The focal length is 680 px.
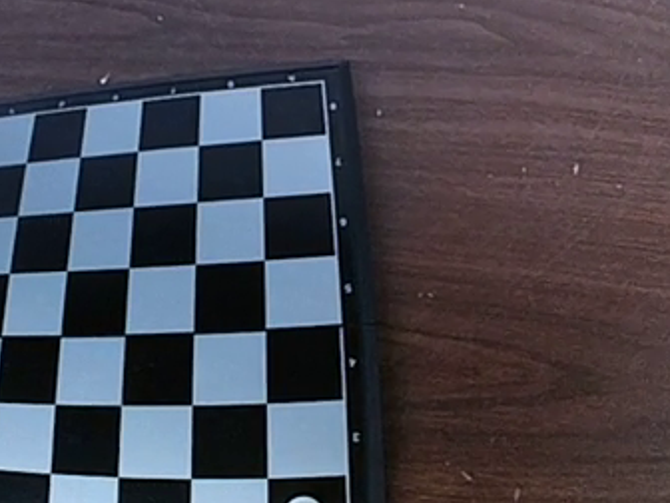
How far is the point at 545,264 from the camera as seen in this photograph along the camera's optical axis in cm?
31.3

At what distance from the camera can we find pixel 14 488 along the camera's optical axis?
0.26 metres

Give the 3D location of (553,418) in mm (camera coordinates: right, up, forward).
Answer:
(98, -74, 286)

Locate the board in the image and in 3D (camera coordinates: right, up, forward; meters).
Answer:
[122,314], at (-0.095, -0.029, 0.294)

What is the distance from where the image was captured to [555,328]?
0.30m

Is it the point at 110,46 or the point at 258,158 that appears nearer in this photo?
the point at 258,158

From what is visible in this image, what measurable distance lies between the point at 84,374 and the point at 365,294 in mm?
129

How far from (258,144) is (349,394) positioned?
12.9cm

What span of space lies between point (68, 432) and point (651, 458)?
258 mm

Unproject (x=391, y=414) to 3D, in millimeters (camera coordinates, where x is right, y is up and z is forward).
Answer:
(26, -71, 290)

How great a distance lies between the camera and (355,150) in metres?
0.32

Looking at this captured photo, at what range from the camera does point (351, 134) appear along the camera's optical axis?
0.33 metres

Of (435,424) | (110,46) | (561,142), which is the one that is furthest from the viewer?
(110,46)

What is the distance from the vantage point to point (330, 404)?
0.909 feet

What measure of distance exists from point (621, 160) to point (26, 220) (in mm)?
306

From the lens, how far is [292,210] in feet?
1.02

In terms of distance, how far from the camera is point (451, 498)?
0.28 metres

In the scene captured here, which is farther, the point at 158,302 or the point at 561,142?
the point at 561,142
